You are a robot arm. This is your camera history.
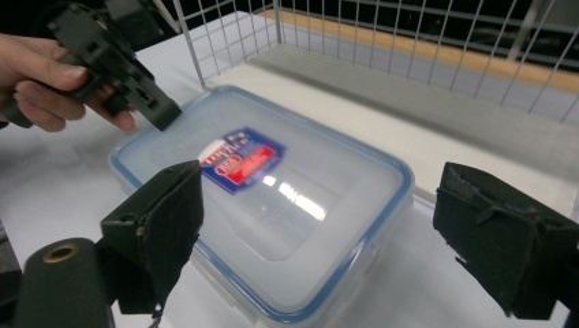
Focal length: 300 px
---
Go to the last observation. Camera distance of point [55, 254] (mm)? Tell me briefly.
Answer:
Estimated at 61 mm.
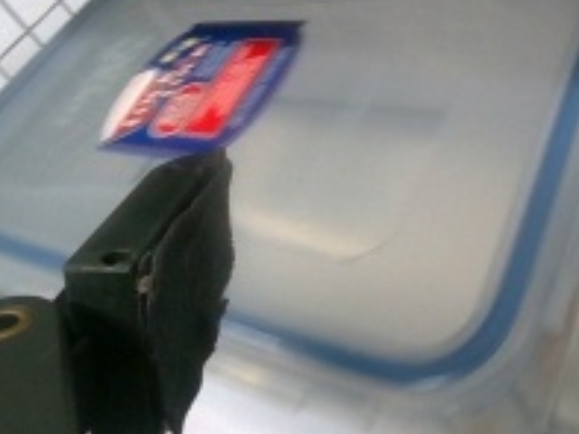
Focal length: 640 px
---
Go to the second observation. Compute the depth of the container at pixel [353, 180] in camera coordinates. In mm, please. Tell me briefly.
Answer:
136 mm or so.
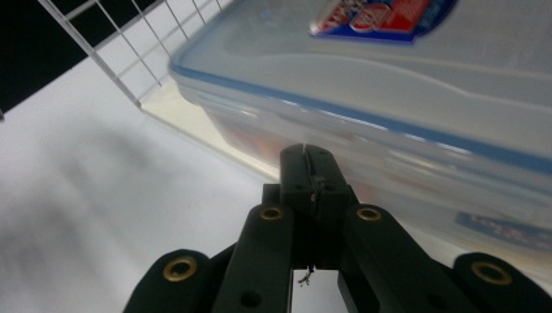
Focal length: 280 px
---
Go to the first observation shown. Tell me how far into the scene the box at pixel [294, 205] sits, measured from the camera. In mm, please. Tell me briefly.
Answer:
Around 168 mm.
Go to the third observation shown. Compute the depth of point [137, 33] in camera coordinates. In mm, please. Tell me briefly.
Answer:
Estimated at 409 mm.
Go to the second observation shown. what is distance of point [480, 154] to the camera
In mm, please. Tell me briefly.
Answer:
128 mm, roughly.
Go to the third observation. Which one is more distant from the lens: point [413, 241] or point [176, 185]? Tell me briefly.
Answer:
Farther: point [176, 185]
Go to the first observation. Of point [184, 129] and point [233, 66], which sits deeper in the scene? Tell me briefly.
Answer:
Point [233, 66].
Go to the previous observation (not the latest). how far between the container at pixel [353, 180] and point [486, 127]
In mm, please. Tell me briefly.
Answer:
Somewhere around 30 mm.
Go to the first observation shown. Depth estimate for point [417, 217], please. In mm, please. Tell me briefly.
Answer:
About 236 mm from the camera.
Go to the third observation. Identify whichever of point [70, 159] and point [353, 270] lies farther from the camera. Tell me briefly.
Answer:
Looks like point [70, 159].
